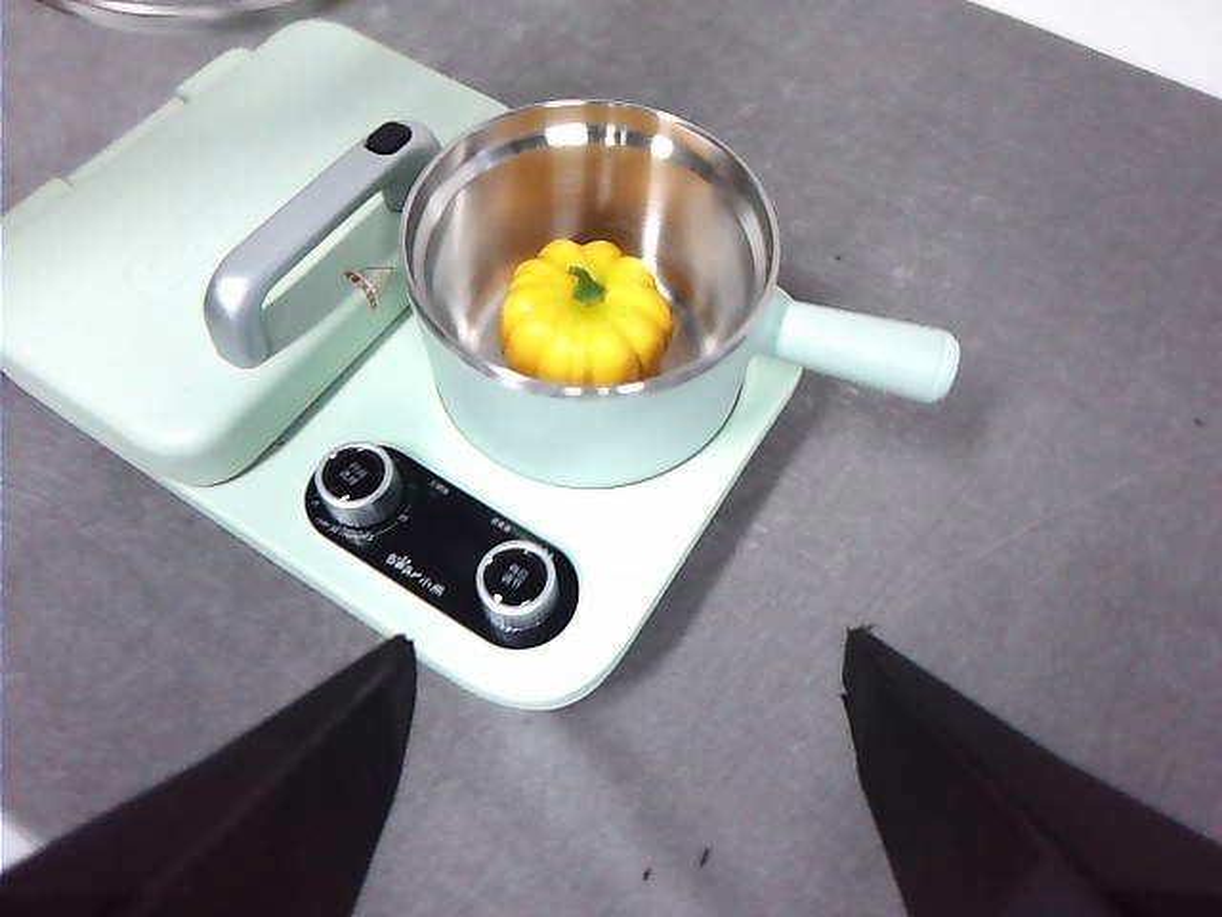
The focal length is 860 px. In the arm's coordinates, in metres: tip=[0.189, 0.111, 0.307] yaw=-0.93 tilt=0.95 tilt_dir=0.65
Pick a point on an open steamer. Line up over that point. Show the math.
Open steamer: at (592, 287)
Where the gripper would land: (631, 901)
Gap right in the picture ≈ -0.018 m
Gap up in the picture ≈ 0.225 m
Picture right, in the arm's axes = (cos(yaw), sin(yaw)) = (cos(-0.93), sin(-0.93)) = (0.598, -0.802)
Picture up, in the arm's axes = (-sin(yaw), cos(yaw)) = (0.802, 0.598)
Move = gap right × picture right + gap up × picture up = -0.018 × (0.598, -0.802) + 0.225 × (0.802, 0.598) = (0.170, 0.149) m
Target = tip + move = (0.189, 0.111) + (0.170, 0.149) = (0.359, 0.260) m
Length of the move = √(0.170² + 0.149²) = 0.226 m
Lined up to begin with (within 0.02 m)? 0.226 ≥ 0.02, so no
